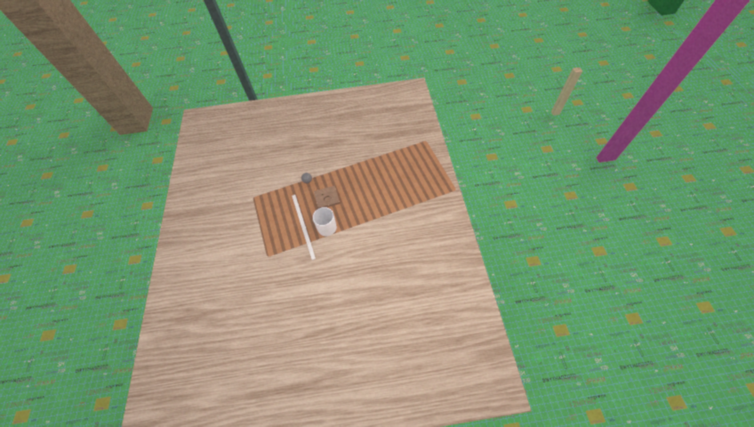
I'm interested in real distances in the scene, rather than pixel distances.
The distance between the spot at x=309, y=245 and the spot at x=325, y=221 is 9.3 cm.
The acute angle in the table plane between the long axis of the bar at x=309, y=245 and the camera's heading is 17°.
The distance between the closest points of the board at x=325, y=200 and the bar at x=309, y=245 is 5.5 cm.
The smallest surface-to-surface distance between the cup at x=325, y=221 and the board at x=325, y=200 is 4.3 cm.
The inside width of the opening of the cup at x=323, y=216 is 5.8 cm.
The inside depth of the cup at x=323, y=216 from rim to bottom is 6.7 cm.
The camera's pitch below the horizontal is 59°.
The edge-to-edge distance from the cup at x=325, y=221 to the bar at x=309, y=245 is 3.3 cm.
